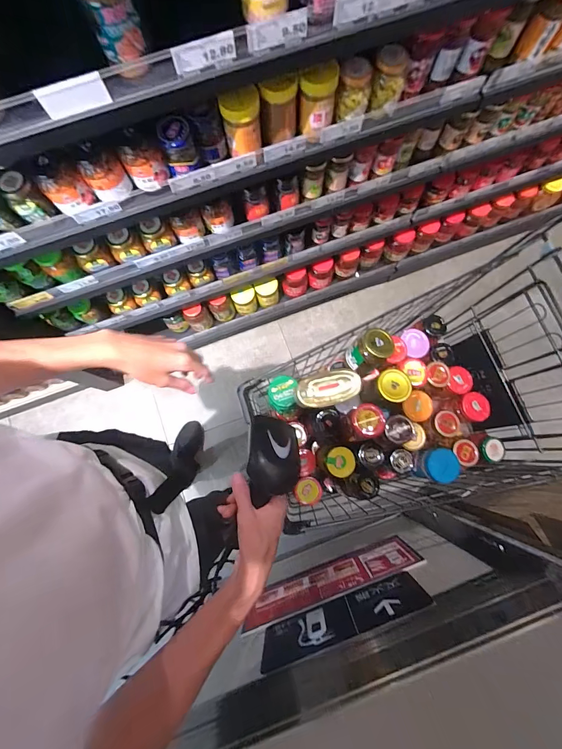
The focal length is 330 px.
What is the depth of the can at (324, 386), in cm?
70.6
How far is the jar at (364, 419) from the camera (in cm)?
69.4
